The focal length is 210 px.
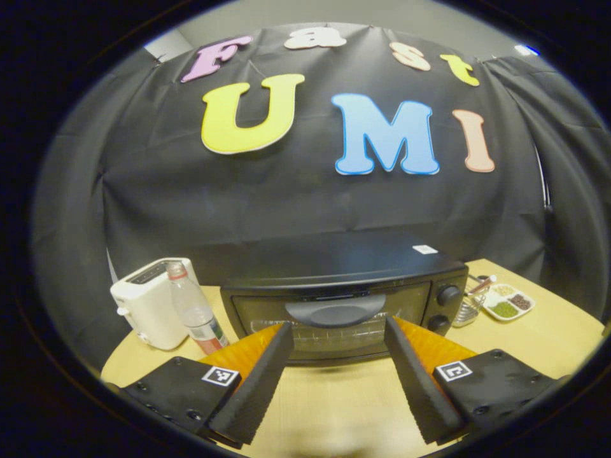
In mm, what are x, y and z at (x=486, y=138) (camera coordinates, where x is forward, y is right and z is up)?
(504, 726, 443)

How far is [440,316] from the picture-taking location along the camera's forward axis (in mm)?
216

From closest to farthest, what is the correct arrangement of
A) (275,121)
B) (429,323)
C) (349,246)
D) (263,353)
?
(263,353)
(429,323)
(349,246)
(275,121)

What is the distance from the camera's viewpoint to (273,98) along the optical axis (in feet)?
1.645

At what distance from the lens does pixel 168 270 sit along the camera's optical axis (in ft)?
0.770

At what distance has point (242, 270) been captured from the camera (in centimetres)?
26.7

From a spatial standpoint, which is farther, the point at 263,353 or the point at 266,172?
the point at 266,172

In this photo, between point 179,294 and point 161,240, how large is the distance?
44.7 centimetres

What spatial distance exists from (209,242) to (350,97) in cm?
66.6

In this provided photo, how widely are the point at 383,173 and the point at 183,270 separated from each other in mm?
558

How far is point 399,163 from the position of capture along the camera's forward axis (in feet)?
1.767

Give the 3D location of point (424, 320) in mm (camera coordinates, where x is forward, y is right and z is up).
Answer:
(218, 159, -144)

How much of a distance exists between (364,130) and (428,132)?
9.11 inches

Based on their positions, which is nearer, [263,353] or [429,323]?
[263,353]

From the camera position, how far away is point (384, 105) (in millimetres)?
501

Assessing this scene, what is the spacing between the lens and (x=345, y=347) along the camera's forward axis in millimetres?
233

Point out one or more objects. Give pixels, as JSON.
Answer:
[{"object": "clear bottle", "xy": [195, 312]}, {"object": "table", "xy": [338, 408]}]

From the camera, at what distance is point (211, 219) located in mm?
557
